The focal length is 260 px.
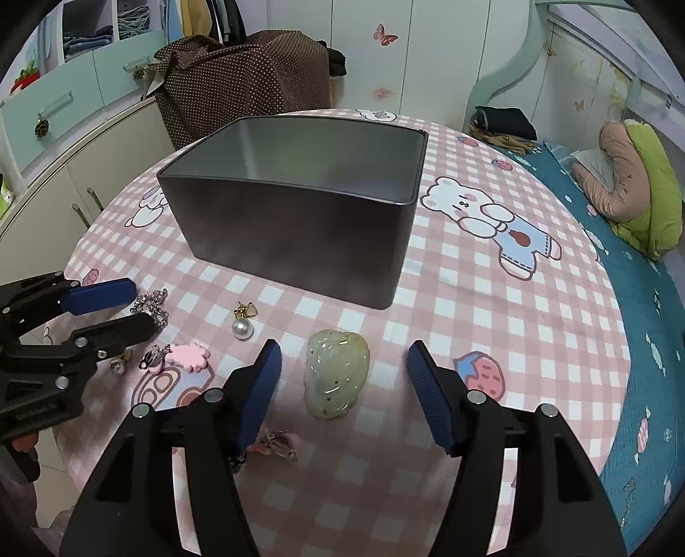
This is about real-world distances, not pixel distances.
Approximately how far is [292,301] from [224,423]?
8.8cm

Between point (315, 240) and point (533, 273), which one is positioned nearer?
point (315, 240)

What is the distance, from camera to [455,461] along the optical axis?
9.0 cm

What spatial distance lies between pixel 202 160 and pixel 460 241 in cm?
19.1

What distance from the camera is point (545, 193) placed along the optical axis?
9.31 inches

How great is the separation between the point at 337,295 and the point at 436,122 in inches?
59.78

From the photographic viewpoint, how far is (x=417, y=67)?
39.84 inches

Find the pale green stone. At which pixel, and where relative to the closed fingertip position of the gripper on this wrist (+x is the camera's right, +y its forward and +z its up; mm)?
(336,377), offset (-4, -20, -6)

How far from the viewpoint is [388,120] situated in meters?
0.342

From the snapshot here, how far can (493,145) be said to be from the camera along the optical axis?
3.264ft

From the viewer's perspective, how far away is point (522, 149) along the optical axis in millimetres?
969

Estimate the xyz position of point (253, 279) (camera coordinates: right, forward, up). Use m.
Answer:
(-0.055, 0.157, -0.001)

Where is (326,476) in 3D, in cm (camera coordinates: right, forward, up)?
(-0.7, 8.9, -8.4)

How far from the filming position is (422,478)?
87 mm

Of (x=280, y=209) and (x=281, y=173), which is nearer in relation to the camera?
(x=280, y=209)

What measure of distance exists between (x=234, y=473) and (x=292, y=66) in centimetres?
94.7

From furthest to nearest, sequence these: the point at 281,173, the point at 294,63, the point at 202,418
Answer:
1. the point at 294,63
2. the point at 281,173
3. the point at 202,418

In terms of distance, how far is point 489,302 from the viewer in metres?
0.145
